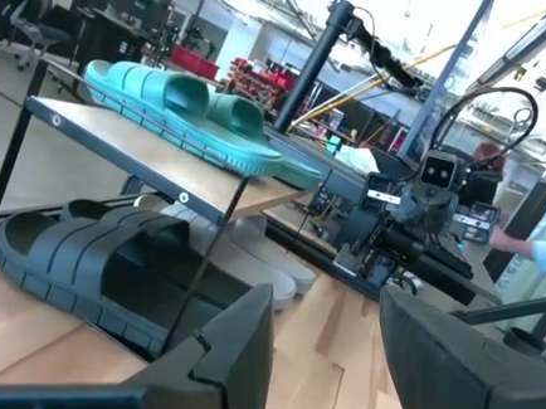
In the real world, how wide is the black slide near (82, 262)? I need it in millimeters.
94 millimeters
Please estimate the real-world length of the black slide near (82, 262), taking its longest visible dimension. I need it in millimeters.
184 millimeters
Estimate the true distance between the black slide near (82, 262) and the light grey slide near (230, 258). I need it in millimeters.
210 millimeters
